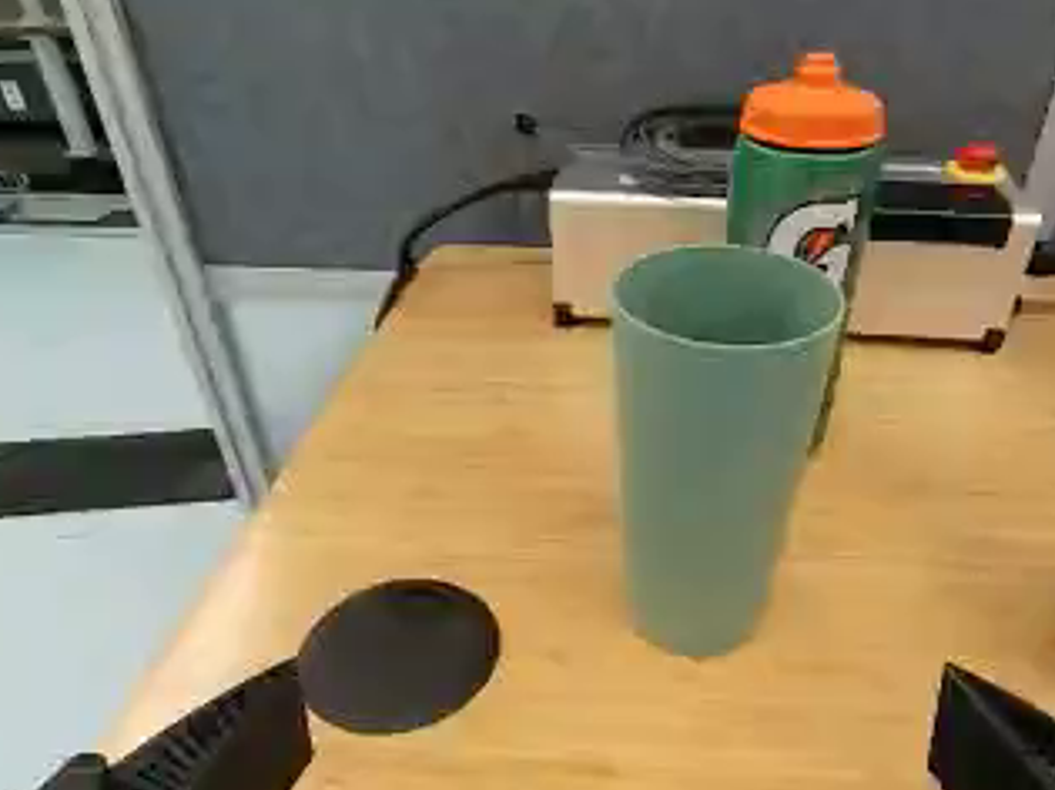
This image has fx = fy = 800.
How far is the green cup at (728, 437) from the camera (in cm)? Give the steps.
Real span ~ 18.0 cm
Endpoints: (728, 246), (728, 647)
Span in the image = 647 - 246 = 401 px
Distance = focal length * real span / span in the image = 800 * 18.0 / 401 = 35.9 cm
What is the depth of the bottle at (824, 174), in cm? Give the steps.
Real span ~ 7.0 cm
Endpoints: (736, 156), (874, 184)
Span in the image = sqrt((874 - 736)**2 + (184 - 156)**2) = 141 px
Distance = focal length * real span / span in the image = 800 * 7.0 / 141 = 39.7 cm
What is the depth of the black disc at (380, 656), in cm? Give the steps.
Real span ~ 9.3 cm
Endpoints: (299, 656), (497, 656)
Span in the image = 497 - 299 = 198 px
Distance = focal length * real span / span in the image = 800 * 9.3 / 198 = 37.6 cm
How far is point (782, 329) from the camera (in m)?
0.341
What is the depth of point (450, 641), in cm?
38.1
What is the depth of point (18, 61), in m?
2.286
